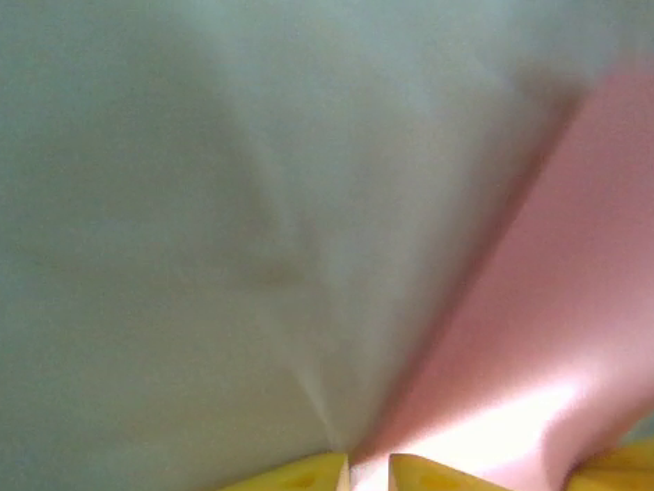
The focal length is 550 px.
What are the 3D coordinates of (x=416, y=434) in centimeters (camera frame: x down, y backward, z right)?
(3.6, -10.0, 1.7)

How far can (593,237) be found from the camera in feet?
0.373

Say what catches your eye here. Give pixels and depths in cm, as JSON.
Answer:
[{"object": "pink paper", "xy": [622, 262], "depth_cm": 12.3}]

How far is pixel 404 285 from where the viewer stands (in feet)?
0.290

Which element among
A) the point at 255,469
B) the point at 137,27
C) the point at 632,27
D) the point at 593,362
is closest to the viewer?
the point at 137,27

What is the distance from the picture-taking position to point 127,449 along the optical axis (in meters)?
0.070

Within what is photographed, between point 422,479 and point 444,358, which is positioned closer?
point 422,479

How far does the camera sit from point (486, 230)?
9.5 centimetres

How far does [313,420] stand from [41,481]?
3.8 centimetres

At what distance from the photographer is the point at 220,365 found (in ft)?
0.243

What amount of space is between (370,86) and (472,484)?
5.7cm

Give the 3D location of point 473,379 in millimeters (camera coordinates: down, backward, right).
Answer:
(26, -104, 29)

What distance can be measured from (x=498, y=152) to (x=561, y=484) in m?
0.098

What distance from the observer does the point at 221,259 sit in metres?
0.070

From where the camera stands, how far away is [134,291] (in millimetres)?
66

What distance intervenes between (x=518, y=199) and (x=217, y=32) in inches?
2.37

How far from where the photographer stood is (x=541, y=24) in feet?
0.294

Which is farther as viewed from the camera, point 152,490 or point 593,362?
point 593,362
